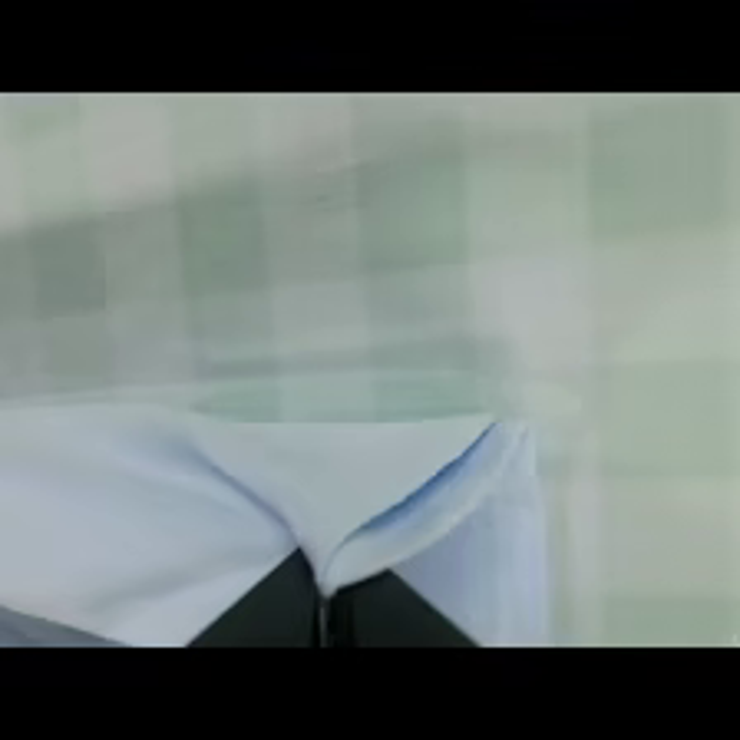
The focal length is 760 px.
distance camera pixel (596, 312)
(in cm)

25.4 cm.

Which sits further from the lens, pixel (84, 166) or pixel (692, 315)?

Pixel (84, 166).

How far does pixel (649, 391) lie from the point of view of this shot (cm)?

25.2 cm.

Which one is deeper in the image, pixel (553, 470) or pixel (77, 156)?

Pixel (77, 156).

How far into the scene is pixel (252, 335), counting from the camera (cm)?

30.9 cm.

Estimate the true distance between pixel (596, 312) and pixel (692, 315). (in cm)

2.9 cm.

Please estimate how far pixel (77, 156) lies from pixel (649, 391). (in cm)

25.1 cm.

